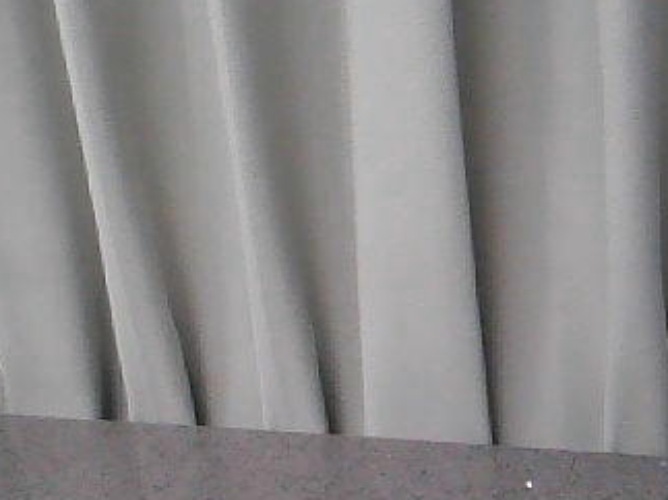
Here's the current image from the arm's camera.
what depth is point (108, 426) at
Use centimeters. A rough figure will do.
88 centimeters

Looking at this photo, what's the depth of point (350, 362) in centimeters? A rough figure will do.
80 centimeters

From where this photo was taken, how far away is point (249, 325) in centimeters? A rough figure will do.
82 centimeters

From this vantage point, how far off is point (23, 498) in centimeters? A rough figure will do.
77 centimeters

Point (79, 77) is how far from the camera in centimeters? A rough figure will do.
76 centimeters

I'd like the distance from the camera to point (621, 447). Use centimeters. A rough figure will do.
74 centimeters

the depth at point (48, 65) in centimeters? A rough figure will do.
80 centimeters

